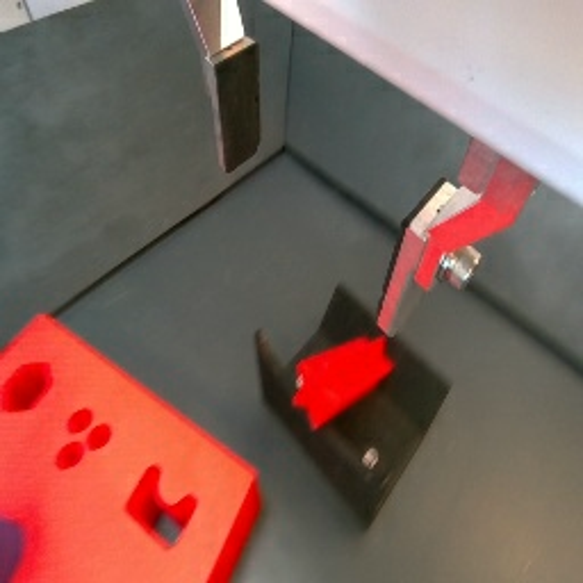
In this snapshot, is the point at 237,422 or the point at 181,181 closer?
the point at 237,422

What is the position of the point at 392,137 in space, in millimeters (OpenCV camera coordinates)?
(131, -142, 430)

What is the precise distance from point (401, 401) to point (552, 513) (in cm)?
12.2

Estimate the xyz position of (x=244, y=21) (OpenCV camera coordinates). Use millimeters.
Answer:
(-54, -280, 485)

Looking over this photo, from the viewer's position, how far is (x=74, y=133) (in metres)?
0.385

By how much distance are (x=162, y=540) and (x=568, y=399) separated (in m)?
0.353

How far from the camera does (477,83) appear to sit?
0.212 ft

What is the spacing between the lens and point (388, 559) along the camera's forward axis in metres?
0.257

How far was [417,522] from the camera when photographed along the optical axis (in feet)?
0.882

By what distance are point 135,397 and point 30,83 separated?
285mm

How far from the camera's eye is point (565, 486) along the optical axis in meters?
0.279

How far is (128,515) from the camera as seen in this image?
23.0 centimetres

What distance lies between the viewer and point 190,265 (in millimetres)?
414

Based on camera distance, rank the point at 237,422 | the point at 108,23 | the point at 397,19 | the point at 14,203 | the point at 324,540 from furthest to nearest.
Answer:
the point at 108,23, the point at 14,203, the point at 237,422, the point at 324,540, the point at 397,19

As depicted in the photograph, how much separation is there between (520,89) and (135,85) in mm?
445

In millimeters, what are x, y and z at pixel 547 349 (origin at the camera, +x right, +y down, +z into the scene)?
(254, 40, 341)

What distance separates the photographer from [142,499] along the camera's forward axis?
0.248 m

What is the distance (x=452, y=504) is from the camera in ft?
0.901

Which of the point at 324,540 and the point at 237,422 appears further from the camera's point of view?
the point at 237,422

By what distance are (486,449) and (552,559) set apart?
2.57 inches

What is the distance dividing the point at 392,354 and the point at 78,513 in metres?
0.252

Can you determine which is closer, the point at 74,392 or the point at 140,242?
the point at 74,392

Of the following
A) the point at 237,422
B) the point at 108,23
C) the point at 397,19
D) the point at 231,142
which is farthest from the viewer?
the point at 108,23
